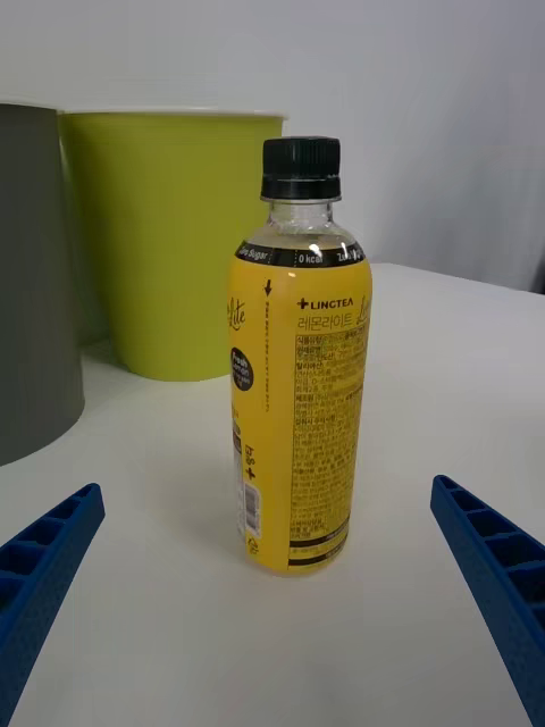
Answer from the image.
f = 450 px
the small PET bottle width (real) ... 5.9 cm
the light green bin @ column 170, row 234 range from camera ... 36.0 cm
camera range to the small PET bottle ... 18.0 cm
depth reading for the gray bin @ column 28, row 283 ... 28.4 cm
